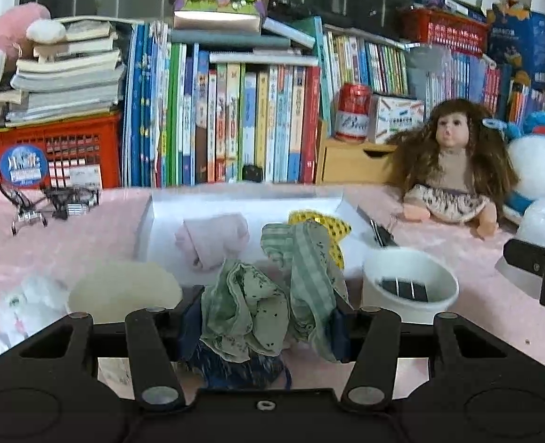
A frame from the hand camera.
**Question:** What's the depth to pixel (177, 352)? Answer in cm.
**Answer:** 10 centimetres.

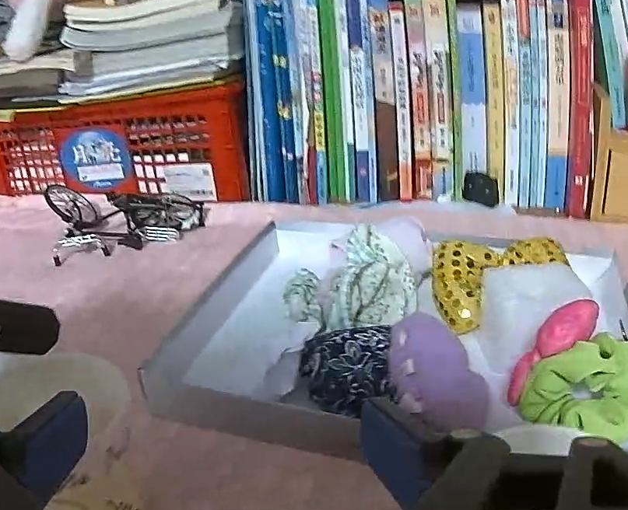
**Question:** What's the depth to pixel (189, 483)? Answer in cm.
**Answer:** 29 centimetres.

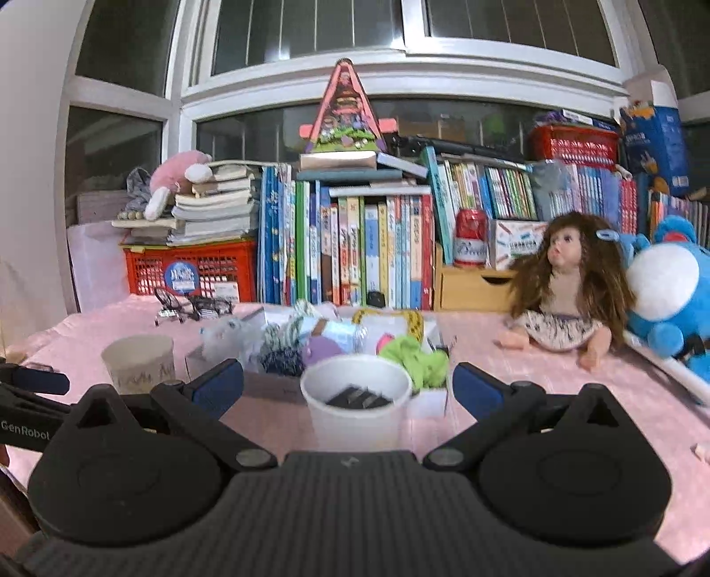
**Question:** What's the depth to pixel (344, 308)? Answer in cm.
**Answer:** 68 centimetres.

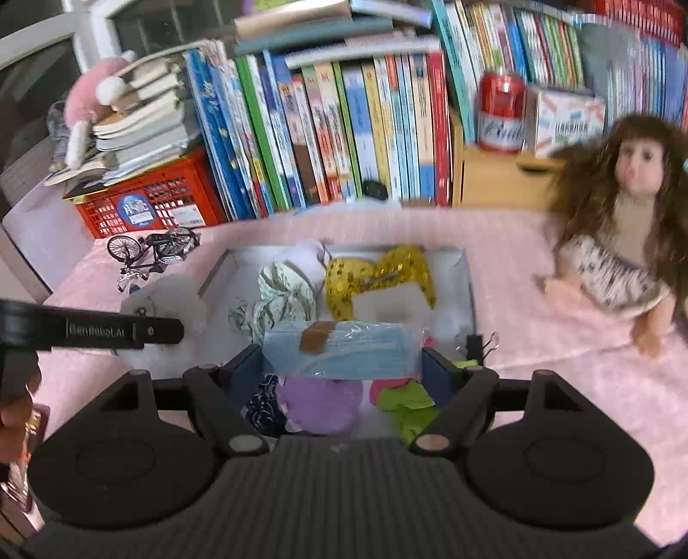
**Question:** What's the depth to pixel (291, 463)? Answer in cm.
**Answer:** 5 centimetres.

